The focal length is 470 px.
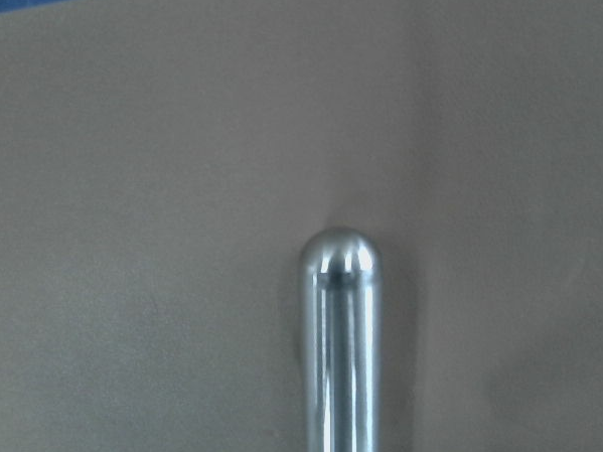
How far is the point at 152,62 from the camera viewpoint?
13.6 cm

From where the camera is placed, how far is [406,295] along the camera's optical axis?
14.9 cm

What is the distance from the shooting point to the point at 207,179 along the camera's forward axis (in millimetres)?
146

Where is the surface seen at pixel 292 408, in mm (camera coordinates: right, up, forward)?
(-3, -67, 173)

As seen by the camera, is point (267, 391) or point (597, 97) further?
point (267, 391)

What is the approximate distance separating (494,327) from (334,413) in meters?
0.059

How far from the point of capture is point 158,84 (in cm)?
13.8

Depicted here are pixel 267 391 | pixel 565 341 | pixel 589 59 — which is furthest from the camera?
pixel 267 391

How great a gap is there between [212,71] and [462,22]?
69 mm

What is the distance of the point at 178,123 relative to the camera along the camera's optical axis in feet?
0.462

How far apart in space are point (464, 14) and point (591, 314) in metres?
0.098

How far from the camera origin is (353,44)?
0.126m

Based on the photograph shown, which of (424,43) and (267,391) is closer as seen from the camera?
(424,43)

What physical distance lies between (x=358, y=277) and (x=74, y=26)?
0.112m

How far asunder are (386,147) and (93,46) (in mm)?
90

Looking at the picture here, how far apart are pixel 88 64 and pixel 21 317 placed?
0.324 ft

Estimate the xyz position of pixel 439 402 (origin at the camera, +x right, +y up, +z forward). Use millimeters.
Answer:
(48, -61, 162)

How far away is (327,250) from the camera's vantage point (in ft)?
0.476

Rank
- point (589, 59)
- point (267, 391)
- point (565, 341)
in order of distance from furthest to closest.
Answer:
point (267, 391), point (565, 341), point (589, 59)

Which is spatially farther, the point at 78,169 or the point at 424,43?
the point at 78,169

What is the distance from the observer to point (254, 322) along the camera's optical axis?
0.532ft

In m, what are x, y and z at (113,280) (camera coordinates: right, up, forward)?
(-0.066, -0.019, 0.164)

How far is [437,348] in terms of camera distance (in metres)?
0.154
